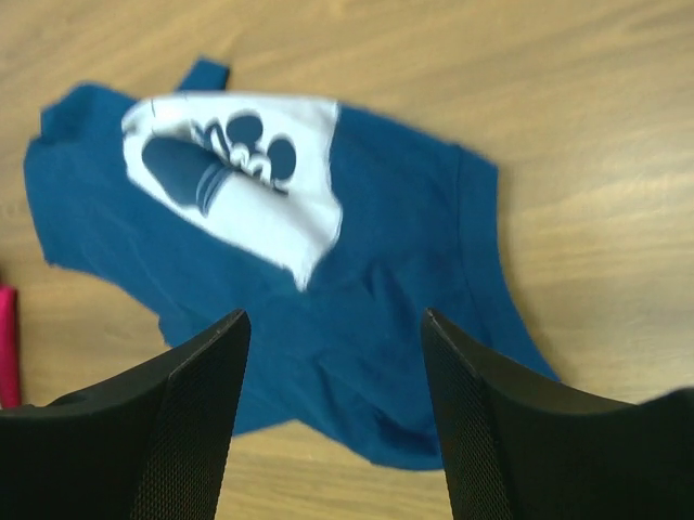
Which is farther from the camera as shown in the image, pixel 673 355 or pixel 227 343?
pixel 673 355

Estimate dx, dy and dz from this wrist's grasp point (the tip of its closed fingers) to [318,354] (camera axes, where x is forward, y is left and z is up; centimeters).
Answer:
(15.3, 1.6, -4.6)

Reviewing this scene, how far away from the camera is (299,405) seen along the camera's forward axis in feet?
1.052

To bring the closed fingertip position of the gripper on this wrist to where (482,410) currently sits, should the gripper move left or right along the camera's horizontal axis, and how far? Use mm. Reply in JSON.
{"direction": "right", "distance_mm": 32}

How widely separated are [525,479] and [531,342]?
19.9cm

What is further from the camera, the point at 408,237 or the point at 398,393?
the point at 398,393

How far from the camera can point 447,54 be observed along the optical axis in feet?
0.849

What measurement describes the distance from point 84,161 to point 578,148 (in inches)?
17.30

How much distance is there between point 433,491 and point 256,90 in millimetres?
315

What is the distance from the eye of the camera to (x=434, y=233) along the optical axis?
0.254 m

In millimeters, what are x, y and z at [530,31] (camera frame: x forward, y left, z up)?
(237, -102, 130)

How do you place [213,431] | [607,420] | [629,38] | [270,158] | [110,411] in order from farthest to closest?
1. [270,158]
2. [629,38]
3. [213,431]
4. [110,411]
5. [607,420]

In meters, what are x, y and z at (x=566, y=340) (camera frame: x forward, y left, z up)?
(0.240, -0.123, -0.045)

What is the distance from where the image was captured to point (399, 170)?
0.849 ft

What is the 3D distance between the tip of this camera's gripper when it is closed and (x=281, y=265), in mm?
143

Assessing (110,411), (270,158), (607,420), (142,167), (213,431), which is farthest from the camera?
(142,167)

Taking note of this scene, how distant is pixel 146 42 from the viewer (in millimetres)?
374

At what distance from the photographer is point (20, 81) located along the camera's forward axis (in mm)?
469

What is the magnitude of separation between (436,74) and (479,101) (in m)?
0.033

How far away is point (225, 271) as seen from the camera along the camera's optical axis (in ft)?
1.070

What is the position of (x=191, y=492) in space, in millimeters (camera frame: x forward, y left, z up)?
(97, 37, -53)

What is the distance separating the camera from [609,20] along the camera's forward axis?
0.721 ft

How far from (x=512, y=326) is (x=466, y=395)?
0.553ft

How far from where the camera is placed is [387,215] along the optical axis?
25.7 centimetres

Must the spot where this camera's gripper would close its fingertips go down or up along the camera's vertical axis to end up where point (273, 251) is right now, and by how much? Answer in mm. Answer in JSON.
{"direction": "up", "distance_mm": 27}

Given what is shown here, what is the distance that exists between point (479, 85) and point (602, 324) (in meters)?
0.154

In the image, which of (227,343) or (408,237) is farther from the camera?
(408,237)
